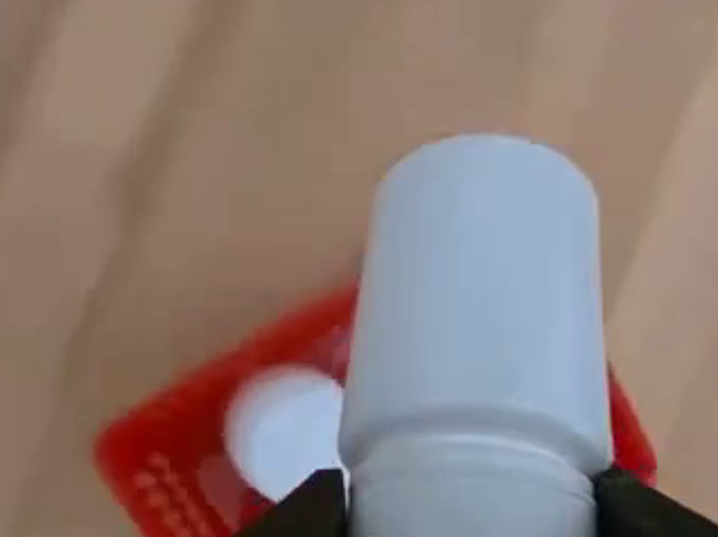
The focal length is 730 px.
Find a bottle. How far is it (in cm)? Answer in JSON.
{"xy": [470, 382], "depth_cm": 9.3}
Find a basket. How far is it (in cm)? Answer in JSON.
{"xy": [172, 495], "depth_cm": 21.7}
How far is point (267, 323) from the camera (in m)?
0.268
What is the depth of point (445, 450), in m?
0.089
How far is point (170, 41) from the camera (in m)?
0.255
